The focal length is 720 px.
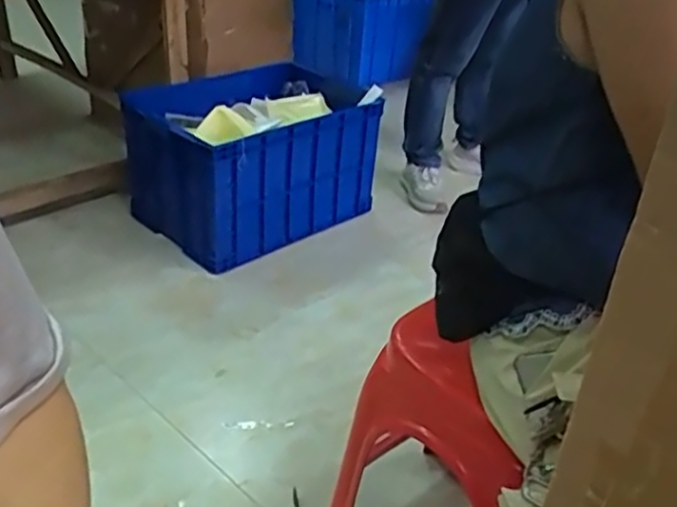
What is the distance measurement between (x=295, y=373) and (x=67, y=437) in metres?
1.201

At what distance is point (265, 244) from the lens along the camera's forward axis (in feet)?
5.764

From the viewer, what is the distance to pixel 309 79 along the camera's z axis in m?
1.917

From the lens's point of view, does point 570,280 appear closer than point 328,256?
Yes

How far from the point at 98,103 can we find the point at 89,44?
182 millimetres

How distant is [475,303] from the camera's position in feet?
2.512

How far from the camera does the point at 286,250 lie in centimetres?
181.4

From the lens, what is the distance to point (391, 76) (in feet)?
7.400

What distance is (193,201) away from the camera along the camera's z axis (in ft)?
5.514

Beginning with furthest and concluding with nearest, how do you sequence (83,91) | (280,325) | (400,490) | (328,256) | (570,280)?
(83,91)
(328,256)
(280,325)
(400,490)
(570,280)

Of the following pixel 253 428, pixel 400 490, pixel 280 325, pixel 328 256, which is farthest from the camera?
pixel 328 256

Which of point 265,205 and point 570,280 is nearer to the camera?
point 570,280

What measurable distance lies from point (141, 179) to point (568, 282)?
52.83 inches

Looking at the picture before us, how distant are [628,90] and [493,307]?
293mm

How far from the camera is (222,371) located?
1.520 meters

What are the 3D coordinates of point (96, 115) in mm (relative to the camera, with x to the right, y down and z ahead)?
(-754, -430, 2254)

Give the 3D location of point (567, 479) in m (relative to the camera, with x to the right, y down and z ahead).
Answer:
(0.126, 0.125, 0.392)

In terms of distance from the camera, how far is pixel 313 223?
1854mm

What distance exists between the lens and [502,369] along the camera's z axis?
0.751m

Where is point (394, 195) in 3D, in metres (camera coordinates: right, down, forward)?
(0.164, -0.171, 2.114)

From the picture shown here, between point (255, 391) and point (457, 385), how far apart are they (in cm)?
72.7

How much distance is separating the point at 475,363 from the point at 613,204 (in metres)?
0.280

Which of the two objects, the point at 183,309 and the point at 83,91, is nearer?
the point at 183,309
